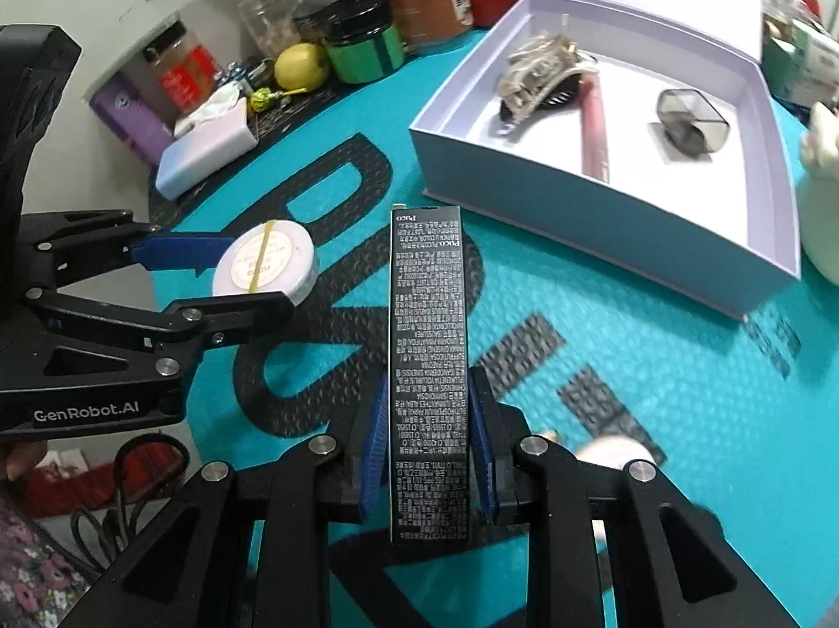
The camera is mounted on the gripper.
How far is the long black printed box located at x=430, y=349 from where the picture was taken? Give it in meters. 0.111 meters
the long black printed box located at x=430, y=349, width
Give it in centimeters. 2.4 centimeters
